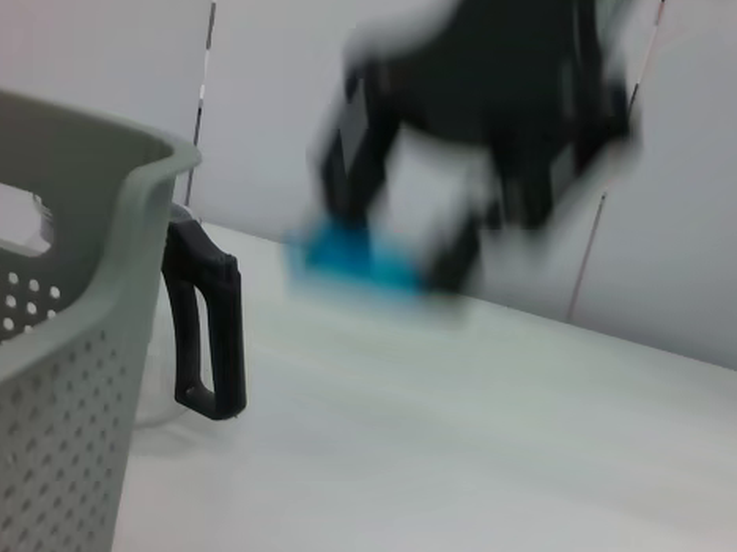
<question>Which has the lower depth value, the point at (120,76) or the point at (359,384)?</question>
<answer>The point at (359,384).</answer>
<question>How far away from the viewer does the point at (232,132) sit (centimetres)?</question>
<answer>Approximately 93.5 cm.</answer>
<question>What depth would a depth sensor at the camera report for the point at (674,340) (centimetres)?</question>
<answer>Approximately 89.7 cm.</answer>
<question>What is the depth value of the point at (553,466) (centimetres)?</question>
<answer>Approximately 61.1 cm.</answer>
